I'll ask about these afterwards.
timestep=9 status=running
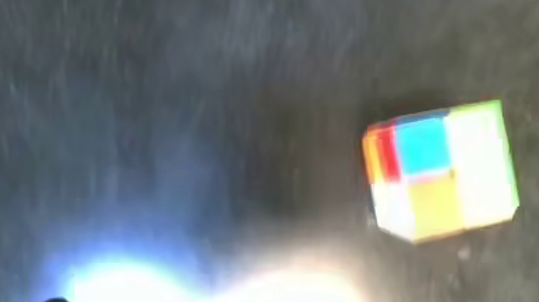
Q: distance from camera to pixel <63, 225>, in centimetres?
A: approximately 23.6 centimetres
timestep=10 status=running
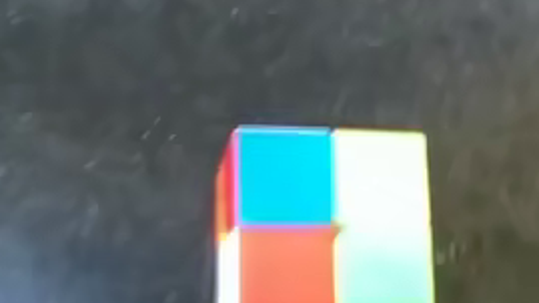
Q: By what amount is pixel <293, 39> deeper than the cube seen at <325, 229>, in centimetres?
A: approximately 6.8 centimetres
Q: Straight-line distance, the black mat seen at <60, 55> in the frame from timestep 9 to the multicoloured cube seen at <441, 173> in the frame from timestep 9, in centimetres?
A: approximately 19.7 centimetres
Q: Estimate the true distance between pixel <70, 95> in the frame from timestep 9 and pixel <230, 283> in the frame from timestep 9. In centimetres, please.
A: approximately 12.6 centimetres
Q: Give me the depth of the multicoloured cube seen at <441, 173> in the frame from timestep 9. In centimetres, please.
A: approximately 20.0 centimetres
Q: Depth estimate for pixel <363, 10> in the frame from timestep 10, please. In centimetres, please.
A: approximately 23.6 centimetres
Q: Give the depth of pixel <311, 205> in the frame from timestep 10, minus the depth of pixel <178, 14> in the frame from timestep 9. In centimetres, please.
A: -8.8 centimetres
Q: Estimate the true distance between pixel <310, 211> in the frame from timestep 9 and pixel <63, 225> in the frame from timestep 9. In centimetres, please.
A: approximately 12.5 centimetres
